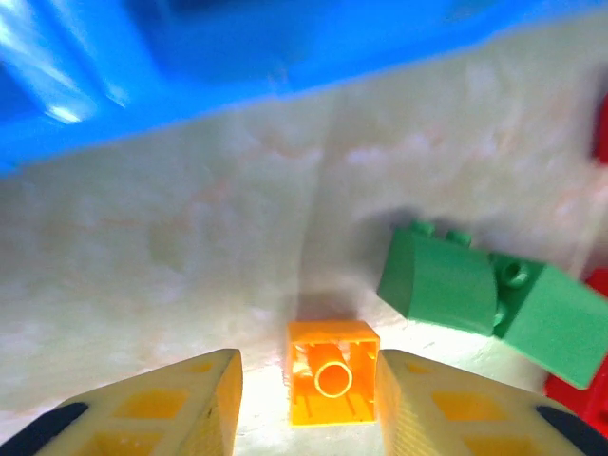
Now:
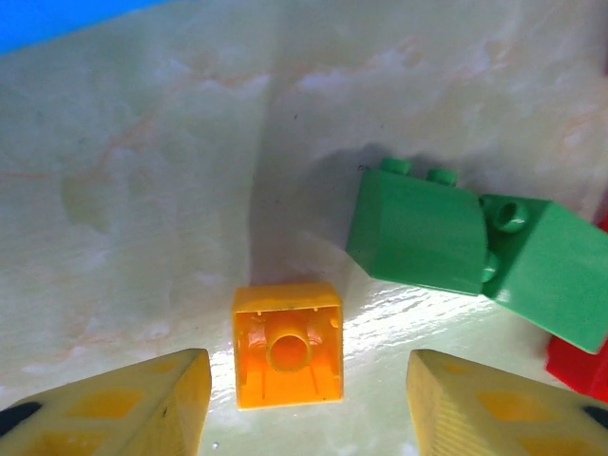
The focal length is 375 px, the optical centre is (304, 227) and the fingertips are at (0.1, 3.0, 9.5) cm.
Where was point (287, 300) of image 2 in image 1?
[332, 335]
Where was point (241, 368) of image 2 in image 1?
[293, 390]
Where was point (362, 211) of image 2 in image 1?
[394, 262]
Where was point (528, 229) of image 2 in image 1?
[529, 285]
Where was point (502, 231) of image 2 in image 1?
[508, 286]
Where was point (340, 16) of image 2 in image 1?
[380, 106]
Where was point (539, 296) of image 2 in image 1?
[538, 339]
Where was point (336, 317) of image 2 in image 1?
[374, 350]
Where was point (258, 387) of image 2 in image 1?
[305, 408]
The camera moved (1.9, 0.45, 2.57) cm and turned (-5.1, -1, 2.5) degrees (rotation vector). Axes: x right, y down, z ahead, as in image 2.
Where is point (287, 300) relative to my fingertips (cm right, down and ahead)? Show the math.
Same point in image 1: (332, 335)
Lens distortion: small
Without the rotation = (332, 335) rotated by (5.1, 1, -2.5) degrees = (342, 298)
Disparity in x = 342 − 287 = 55 px
Pixels from centre = 342 − 304 = 38 px
Depth = (focal length × move right − pixels from centre × move ahead) / disparity = (375 × 1.9 − 38 × 2.57) / 55 = (712.5 − 97.66) / 55 = 614.84 / 55 = 11.2 cm
Right of the camera = (x − centre x) × depth / focal length = (287 − 304) × 11.2 / 375 = -0.5 cm
Down from the camera = (y − centre y) × depth / focal length = (300 − 227) × 11.2 / 375 = 2.2 cm
Offset = (right, down, depth) − fingertips = (-0.5, 2.2, 11.2) − (0.1, 3.0, 9.5) = (-0.6, -0.8, 1.7) cm
Between the fingers? no
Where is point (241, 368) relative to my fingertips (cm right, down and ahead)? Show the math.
Same point in image 1: (293, 390)
Lens distortion: small
Without the rotation = (293, 390) rotated by (5.1, 1, -2.5) degrees = (306, 352)
Disparity in x = 306 − 241 = 65 px
Pixels from centre = 306 − 304 = 2 px
Depth = (focal length × move right − pixels from centre × move ahead) / disparity = (375 × 1.9 − 2 × 2.57) / 65 = (712.5 − 5.14) / 65 = 707.36 / 65 = 10.9 cm
Right of the camera = (x − centre x) × depth / focal length = (241 − 304) × 10.9 / 375 = -1.8 cm
Down from the camera = (y − centre y) × depth / focal length = (368 − 227) × 10.9 / 375 = 4.1 cm
Offset = (right, down, depth) − fingertips = (-1.8, 4.1, 10.9) − (0.1, 3.0, 9.5) = (-1.9, 1.1, 1.4) cm
Between the fingers? maybe
